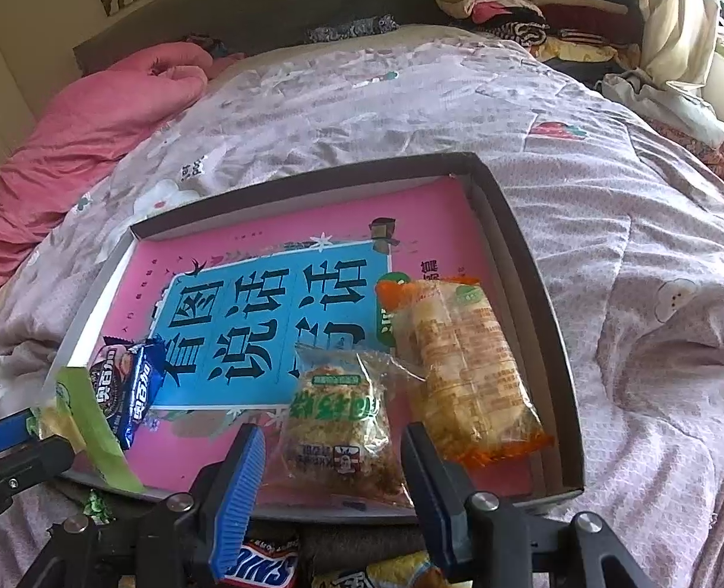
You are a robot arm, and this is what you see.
the surface at column 565, row 441 depth (from camera): 4 inches.
distance the surface at column 541, row 310 to the floss-cake packet near column 340, row 427: 4 inches.
closest between the surface at column 458, row 488 and the floss-cake packet near column 340, row 427: The surface at column 458, row 488.
the surface at column 358, row 525 distance from lens: 5 inches.
the surface at column 541, row 310 depth value: 6 inches.
depth reading for the surface at column 428, row 471: 3 inches.
